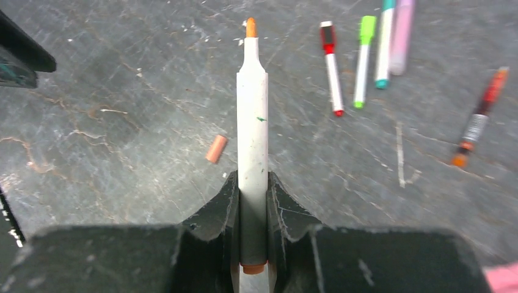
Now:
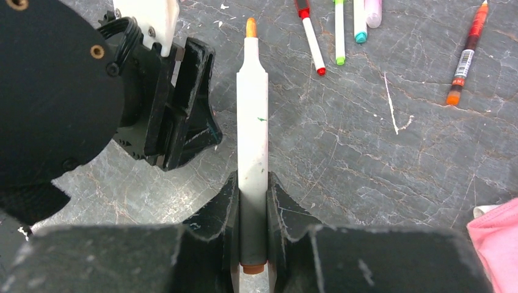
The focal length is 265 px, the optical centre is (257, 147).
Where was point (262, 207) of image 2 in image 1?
moved
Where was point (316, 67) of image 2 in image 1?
[334, 107]
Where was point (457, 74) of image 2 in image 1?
[466, 137]
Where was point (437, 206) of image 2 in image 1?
hidden
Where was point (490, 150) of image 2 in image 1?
[483, 214]
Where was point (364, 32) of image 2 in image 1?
[386, 79]
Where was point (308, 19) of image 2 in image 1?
[331, 55]
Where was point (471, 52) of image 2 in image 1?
[483, 117]
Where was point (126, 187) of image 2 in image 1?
[128, 203]
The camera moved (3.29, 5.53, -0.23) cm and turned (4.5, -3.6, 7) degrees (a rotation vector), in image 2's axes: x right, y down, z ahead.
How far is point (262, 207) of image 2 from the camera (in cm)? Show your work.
Match in image 1: it moved, so can't triangulate
Depth by eye ≈ 11.2 cm
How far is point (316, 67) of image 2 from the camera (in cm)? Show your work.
Match in image 1: (334, 107)
Lens distortion: small
With the camera's turn undone = (334, 107) rotated by (-4.5, 3.6, -7) degrees = (347, 117)
Parallax in y = 117 − 67 = 50 px
Pixels from centre = 117 − 147 = -30 px
Depth = (focal length × move down − pixels from centre × move ahead) ÷ parallax = (265 × 5.53 − (-30) × (-0.23)) ÷ 50 = (1465.45 − 6.9) ÷ 50 = 1458.55 ÷ 50 = 29.2 cm
